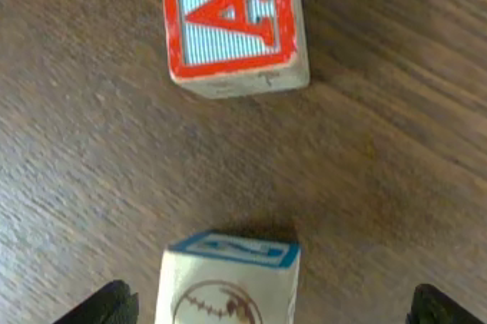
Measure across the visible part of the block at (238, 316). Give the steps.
Real span ≈ 3.1 cm
Opposite edges: (156, 307), (291, 323)
Span in pixels = √((291 - 156)² + (323 - 307)²) = 136 px
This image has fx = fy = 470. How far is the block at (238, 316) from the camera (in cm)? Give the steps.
Depth = focal length · real span / span in pixels = 470 · 3.1 / 136 = 10.7 cm
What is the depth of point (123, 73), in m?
0.144
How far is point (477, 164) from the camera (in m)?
0.125
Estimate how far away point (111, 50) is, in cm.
14.5
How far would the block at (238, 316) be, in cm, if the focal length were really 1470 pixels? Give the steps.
Depth = focal length · real span / span in pixels = 1470 · 3.1 / 136 = 33.5 cm
